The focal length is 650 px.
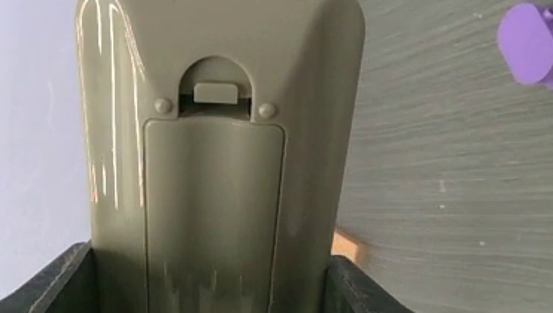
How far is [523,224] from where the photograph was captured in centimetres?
48.9

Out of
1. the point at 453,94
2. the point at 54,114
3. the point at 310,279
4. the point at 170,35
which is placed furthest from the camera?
the point at 54,114

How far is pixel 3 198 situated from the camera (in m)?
0.698

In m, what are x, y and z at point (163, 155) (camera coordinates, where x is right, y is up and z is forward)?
(-0.021, 0.000, 0.118)

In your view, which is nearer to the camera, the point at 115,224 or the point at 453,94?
the point at 115,224

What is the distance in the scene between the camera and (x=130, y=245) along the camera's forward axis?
0.417 ft

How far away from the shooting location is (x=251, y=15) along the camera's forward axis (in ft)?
0.373

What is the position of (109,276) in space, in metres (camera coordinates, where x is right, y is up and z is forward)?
(-0.035, -0.025, 0.132)

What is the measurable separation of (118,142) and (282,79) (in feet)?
0.107

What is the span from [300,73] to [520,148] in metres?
0.424

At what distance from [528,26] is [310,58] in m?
0.397

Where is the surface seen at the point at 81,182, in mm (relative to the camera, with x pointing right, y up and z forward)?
(-229, -31, 739)

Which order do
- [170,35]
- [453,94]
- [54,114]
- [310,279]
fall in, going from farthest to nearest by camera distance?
[54,114]
[453,94]
[310,279]
[170,35]

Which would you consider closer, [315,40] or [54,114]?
[315,40]

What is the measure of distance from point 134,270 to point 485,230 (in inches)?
17.29

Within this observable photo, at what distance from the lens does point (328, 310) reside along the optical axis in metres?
0.132

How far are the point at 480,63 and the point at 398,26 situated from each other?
12.5 centimetres

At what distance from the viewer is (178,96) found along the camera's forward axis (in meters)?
0.114

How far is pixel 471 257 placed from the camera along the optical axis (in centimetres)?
53.2

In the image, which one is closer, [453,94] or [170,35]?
[170,35]

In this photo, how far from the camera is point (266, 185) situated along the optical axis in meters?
0.121

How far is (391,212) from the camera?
24.90 inches

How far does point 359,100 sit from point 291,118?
23.18 inches
